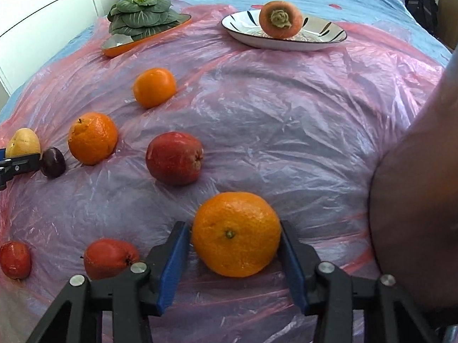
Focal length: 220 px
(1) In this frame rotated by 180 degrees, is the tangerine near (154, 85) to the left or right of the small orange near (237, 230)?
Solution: right
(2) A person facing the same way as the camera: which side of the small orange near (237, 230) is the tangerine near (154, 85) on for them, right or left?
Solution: left
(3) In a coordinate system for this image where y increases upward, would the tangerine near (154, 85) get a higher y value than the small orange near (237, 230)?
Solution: yes
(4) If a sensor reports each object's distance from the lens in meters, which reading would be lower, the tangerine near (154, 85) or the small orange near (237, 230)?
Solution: the small orange
